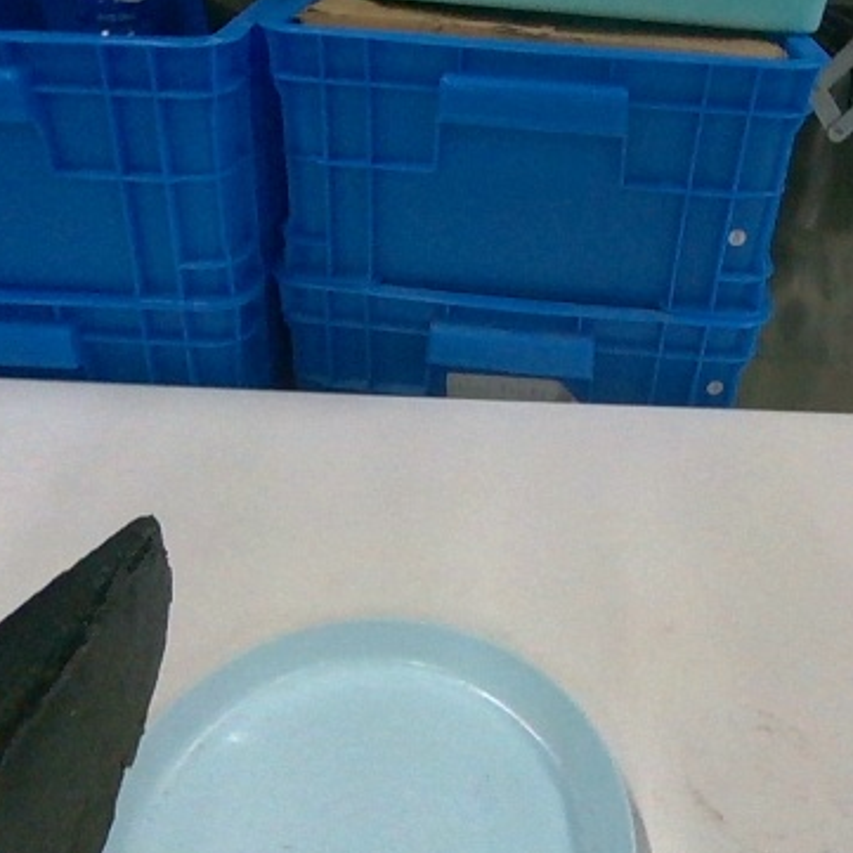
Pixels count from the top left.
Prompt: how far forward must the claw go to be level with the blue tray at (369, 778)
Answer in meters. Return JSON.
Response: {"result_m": 0.148}

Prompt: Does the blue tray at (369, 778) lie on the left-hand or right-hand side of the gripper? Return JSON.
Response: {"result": "left"}

